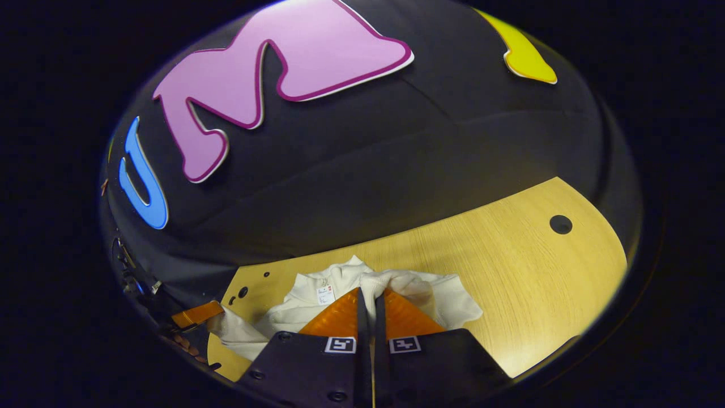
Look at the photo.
the point at 427,76 depth from viewpoint (centimeters)	13.6
the point at 318,132 depth (from camera) (centimeters)	18.7
far object the point at 395,186 vs the point at 337,165	point at 395,186
depth of the point at 301,128 (centimeters)	18.0
the point at 210,210 distance from viewpoint (centimeters)	26.0
the point at 427,126 camera distance (centimeters)	18.7
